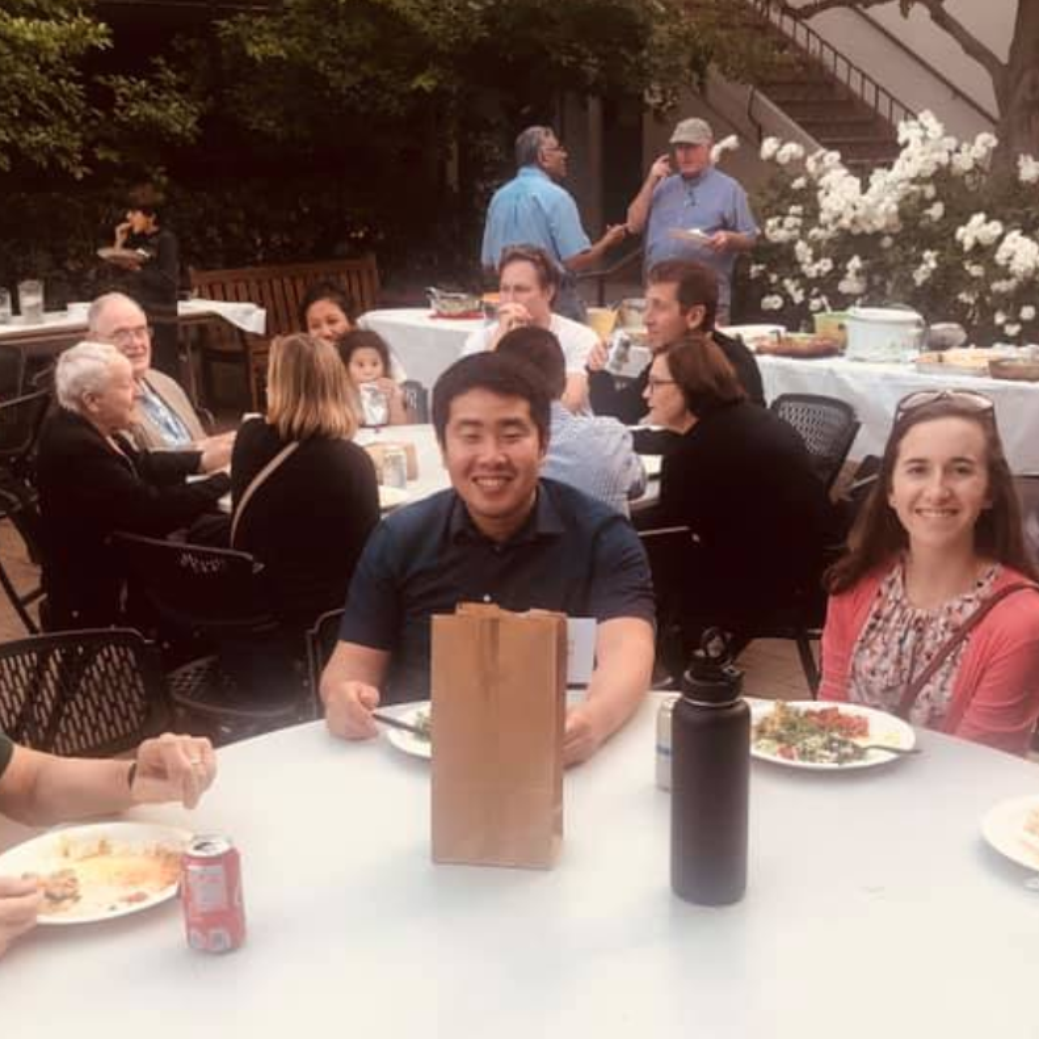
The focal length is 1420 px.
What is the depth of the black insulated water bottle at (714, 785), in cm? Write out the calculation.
Endpoints: (712, 629), (707, 906)
Physical size ≈ 31.8 cm
Apparent size = √((712 - 707)² + (906 - 629)²) = 277 px
Depth = focal length · physical size / apparent size = 1420 · 31.8 / 277 = 163.0 cm
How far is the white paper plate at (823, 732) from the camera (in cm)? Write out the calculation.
Endpoints: (751, 735), (915, 735)
Physical size ≈ 24.7 cm
Apparent size = 915 - 751 = 164 px
Depth = focal length · physical size / apparent size = 1420 · 24.7 / 164 = 213.9 cm
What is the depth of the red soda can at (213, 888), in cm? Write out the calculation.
Endpoints: (206, 836), (217, 955)
Physical size ≈ 13.2 cm
Apparent size = √((217 - 206)² + (955 - 836)²) = 120 px
Depth = focal length · physical size / apparent size = 1420 · 13.2 / 120 = 156.2 cm
